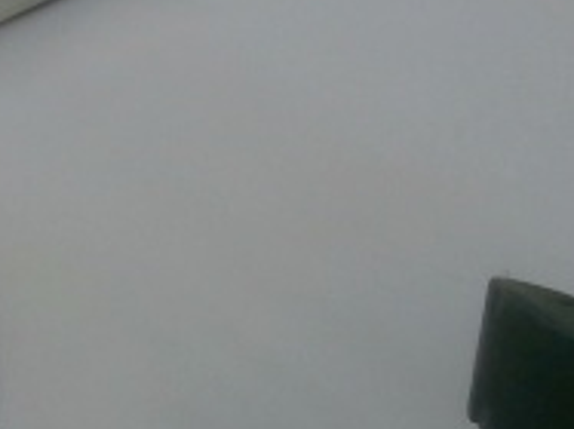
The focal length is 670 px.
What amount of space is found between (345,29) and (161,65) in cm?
10.1

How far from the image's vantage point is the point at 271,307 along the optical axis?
0.232 meters

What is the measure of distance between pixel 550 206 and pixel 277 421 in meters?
0.140

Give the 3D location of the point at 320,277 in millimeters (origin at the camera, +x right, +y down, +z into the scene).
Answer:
(11, 23, 243)

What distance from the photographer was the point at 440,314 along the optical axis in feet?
0.759

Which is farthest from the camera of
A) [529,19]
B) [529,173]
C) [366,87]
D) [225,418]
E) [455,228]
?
[529,19]

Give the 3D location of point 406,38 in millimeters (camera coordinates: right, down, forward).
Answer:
(59, -90, 367)

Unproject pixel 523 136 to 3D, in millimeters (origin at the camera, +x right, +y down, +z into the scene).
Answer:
(97, -32, 305)

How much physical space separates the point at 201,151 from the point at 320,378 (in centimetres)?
12.7

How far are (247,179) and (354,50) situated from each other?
11.4cm

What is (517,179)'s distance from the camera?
284 millimetres

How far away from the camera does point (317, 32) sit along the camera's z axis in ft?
1.222

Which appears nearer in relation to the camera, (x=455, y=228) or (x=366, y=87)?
(x=455, y=228)

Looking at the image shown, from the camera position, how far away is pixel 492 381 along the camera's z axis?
96mm

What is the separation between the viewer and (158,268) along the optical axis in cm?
24.5

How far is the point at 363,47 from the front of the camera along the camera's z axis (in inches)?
14.22

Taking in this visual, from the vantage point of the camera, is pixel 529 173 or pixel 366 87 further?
pixel 366 87

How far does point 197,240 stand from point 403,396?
9.6cm

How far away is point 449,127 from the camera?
310 mm

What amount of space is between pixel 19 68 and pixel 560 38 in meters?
0.276

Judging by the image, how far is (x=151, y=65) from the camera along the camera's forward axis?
0.350 metres

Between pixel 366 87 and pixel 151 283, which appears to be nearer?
pixel 151 283

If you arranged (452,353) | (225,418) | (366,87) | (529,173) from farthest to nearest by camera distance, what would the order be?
(366,87), (529,173), (452,353), (225,418)
